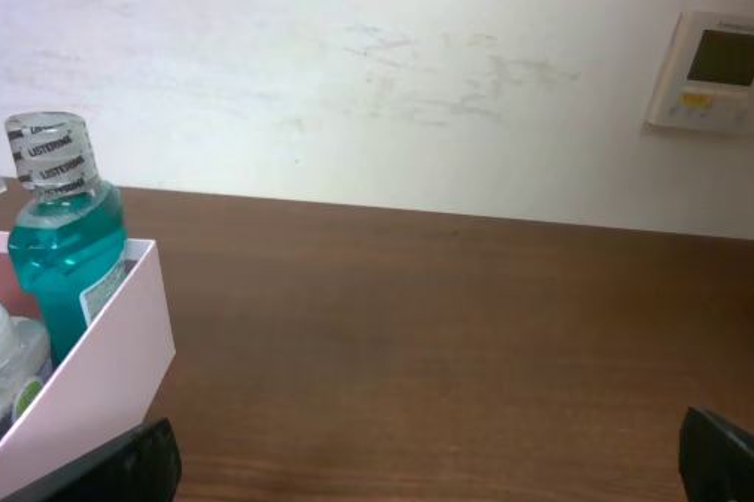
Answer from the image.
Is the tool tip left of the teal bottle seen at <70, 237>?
No
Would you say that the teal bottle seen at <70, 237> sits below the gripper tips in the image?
No.
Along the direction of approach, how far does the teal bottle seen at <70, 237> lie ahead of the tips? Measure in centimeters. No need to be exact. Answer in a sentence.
In the gripper's forward direction, the gap from the tips to the teal bottle seen at <70, 237> measures 15 centimeters.
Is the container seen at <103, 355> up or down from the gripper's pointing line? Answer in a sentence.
In the gripper's own frame, the vertical direction toward the container seen at <103, 355> is down.
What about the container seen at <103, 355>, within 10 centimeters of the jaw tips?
No
